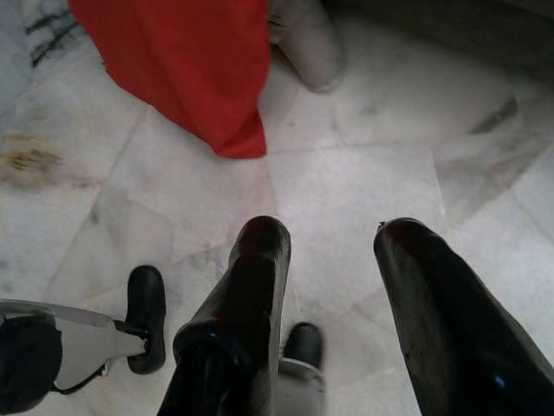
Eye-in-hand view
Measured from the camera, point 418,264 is 0.077 m away.
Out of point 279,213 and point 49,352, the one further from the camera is point 279,213.
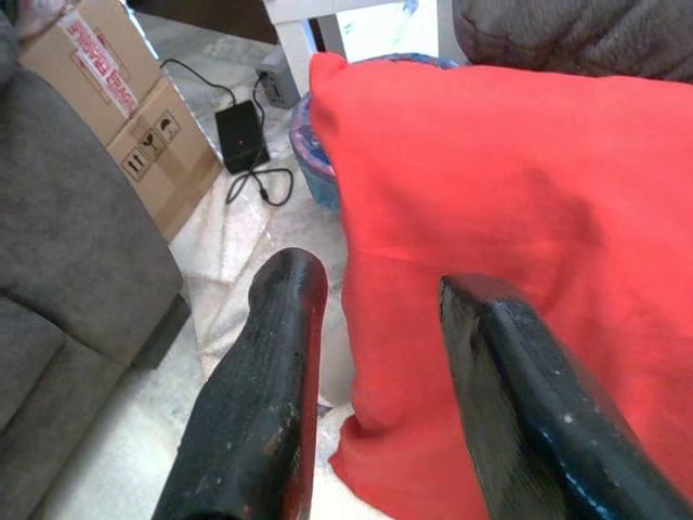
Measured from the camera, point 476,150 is 0.226 m away.
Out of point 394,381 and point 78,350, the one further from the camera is point 78,350.
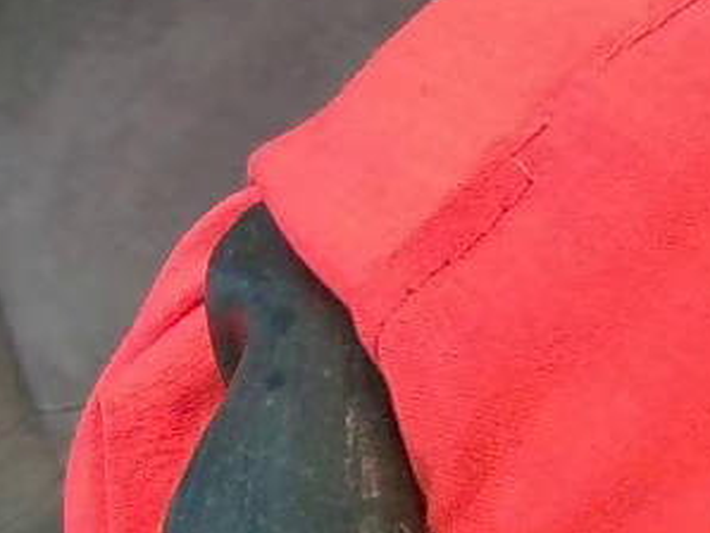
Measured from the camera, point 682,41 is 0.061 m away.
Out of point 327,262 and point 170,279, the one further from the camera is point 170,279.
